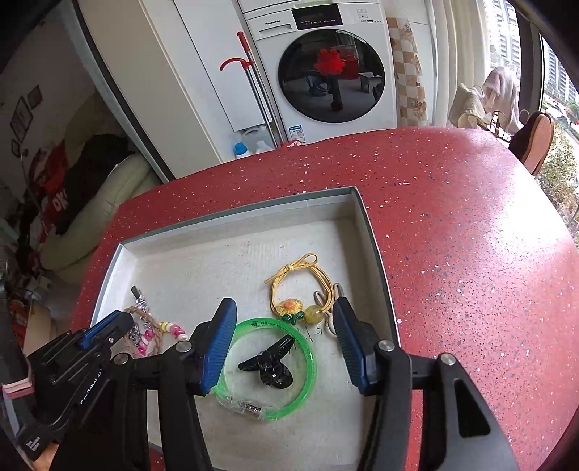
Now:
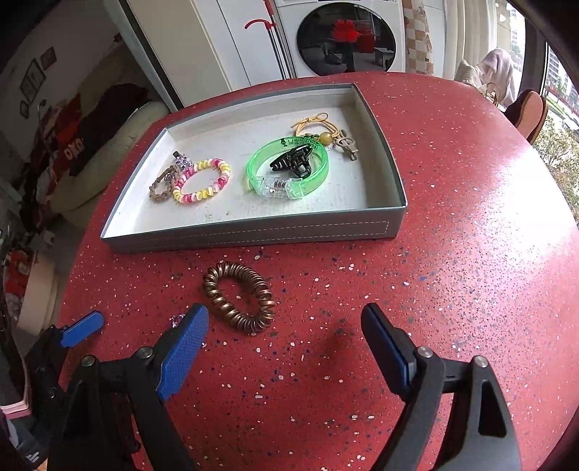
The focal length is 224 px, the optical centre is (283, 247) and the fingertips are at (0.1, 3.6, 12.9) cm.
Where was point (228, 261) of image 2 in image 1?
out of view
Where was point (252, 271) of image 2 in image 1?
out of view
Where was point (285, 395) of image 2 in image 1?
out of view
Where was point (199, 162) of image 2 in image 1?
[158, 322]
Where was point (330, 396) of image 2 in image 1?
out of view
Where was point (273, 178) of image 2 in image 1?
[243, 399]
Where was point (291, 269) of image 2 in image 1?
out of view
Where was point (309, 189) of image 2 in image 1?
[289, 412]
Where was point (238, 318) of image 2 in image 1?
out of view
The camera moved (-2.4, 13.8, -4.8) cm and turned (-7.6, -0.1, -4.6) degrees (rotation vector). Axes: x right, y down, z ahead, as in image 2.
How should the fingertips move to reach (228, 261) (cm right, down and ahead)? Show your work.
Same point in image 1: out of view, so can't triangulate
Estimated depth ≈ 16.1 cm
Right of the camera = (x - centre x) * depth / focal length = (228 - 283) * 16.1 / 224 = -4.0 cm
Down from the camera = (y - centre y) * depth / focal length = (261 - 247) * 16.1 / 224 = 1.0 cm
Offset = (right, down, depth) - fingertips = (-4.0, 1.0, 16.1) - (0.1, 3.6, 12.9) = (-4.1, -2.6, 3.2) cm
Between the fingers? no
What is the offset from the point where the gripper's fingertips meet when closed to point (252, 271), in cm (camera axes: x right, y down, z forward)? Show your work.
Same point in image 1: out of view, so can't triangulate
Estimated depth ≈ 15.1 cm
Right of the camera = (x - centre x) * depth / focal length = (252 - 283) * 15.1 / 224 = -2.1 cm
Down from the camera = (y - centre y) * depth / focal length = (271 - 247) * 15.1 / 224 = 1.6 cm
Offset = (right, down, depth) - fingertips = (-2.1, 1.6, 15.1) - (0.1, 3.6, 12.9) = (-2.2, -2.0, 2.2) cm
Between the fingers? no
